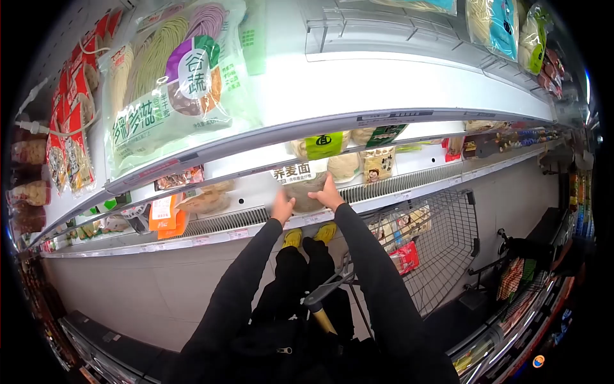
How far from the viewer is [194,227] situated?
2.837 feet

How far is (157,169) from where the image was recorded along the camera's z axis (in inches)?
6.63

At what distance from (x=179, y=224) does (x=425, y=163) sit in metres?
1.155

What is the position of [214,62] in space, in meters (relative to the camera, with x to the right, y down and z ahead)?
(-0.087, -0.120, 0.139)

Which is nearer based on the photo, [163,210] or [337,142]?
[337,142]

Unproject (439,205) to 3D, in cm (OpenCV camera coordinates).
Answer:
(68.4, 7.3, 86.4)

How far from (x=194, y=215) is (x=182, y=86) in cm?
82.5

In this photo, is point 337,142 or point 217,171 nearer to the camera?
point 337,142

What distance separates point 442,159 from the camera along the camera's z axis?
87.1 centimetres

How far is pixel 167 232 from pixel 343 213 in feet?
2.316

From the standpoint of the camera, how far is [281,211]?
0.556 metres

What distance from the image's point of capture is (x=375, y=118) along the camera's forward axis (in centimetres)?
18.2

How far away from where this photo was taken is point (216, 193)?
25.40 inches

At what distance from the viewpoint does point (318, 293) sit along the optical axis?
0.391 metres

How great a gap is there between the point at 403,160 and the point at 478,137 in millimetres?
465

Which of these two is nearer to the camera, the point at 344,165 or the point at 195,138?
the point at 195,138

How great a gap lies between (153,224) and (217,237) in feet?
1.038

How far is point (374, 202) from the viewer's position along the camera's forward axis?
0.889 m

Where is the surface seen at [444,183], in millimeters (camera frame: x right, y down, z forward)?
(745, -46, 887)

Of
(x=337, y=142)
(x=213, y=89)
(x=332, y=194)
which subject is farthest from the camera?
(x=332, y=194)

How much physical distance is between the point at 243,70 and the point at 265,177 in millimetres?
722

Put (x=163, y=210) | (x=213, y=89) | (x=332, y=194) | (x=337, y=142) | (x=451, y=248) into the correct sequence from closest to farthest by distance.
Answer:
(x=213, y=89), (x=337, y=142), (x=332, y=194), (x=163, y=210), (x=451, y=248)

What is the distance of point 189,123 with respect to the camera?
0.153 m
